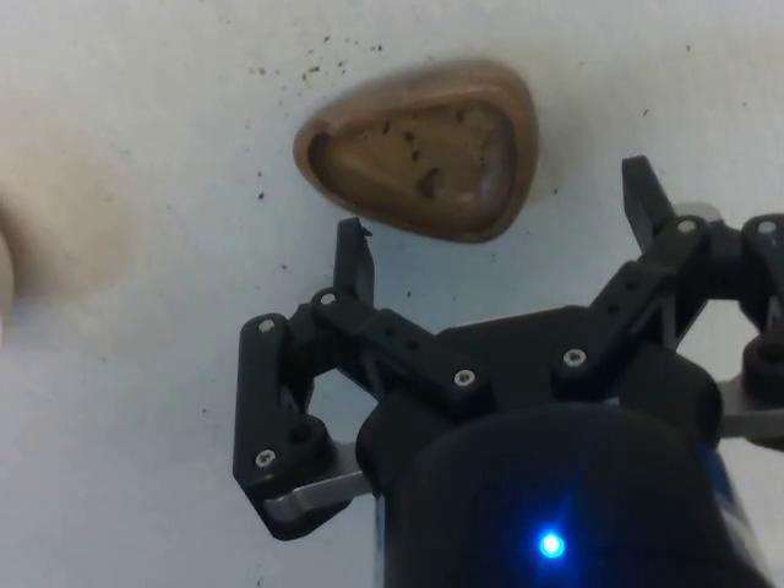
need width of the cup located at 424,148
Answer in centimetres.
6.8 centimetres

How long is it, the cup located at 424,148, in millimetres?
96 millimetres

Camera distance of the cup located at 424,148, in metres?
0.301 metres

